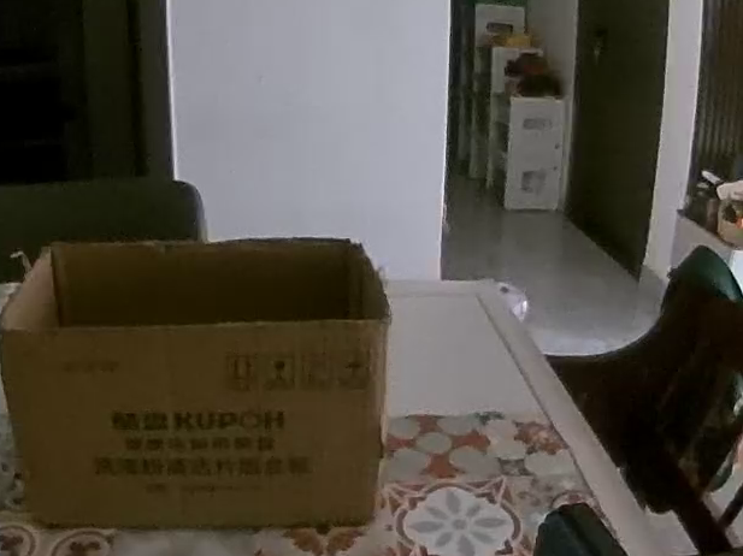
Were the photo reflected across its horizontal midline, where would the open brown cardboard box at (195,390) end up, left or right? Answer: left
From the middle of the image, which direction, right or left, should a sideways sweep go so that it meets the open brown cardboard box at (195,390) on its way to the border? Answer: left
